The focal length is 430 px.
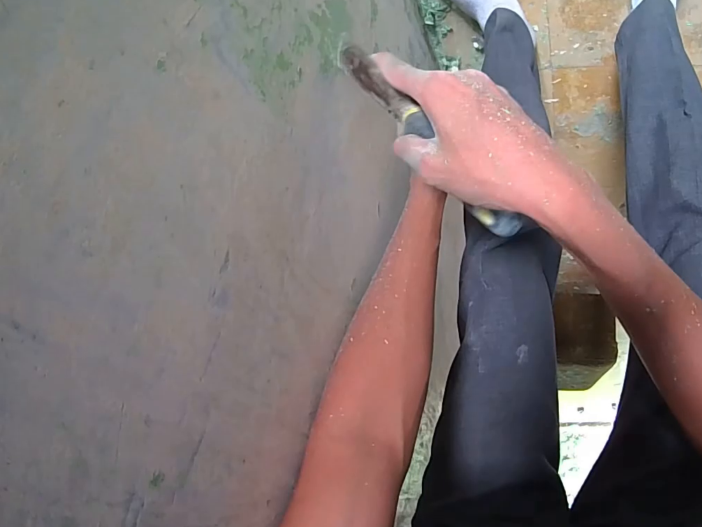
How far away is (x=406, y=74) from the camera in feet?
0.837

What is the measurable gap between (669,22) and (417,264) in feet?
1.577

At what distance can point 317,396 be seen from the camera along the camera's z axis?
290mm

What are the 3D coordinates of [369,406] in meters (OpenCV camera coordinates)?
(0.011, 0.091, 0.263)

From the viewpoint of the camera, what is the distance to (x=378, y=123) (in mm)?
401

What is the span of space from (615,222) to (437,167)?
10.8 centimetres

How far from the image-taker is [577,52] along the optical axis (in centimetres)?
60.1

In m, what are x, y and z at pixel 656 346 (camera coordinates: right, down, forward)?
(0.180, 0.055, 0.207)

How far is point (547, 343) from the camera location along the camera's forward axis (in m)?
0.436

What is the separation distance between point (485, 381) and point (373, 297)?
0.574 ft

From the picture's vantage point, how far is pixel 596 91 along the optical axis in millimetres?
672

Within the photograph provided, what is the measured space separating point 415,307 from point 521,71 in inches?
15.06

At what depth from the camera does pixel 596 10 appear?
514 millimetres

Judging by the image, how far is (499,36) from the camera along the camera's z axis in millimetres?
500

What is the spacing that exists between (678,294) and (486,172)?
139 millimetres

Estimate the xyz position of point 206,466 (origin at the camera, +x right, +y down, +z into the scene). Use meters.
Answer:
(-0.074, 0.101, 0.188)

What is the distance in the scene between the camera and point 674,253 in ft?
1.169

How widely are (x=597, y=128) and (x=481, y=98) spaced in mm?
709
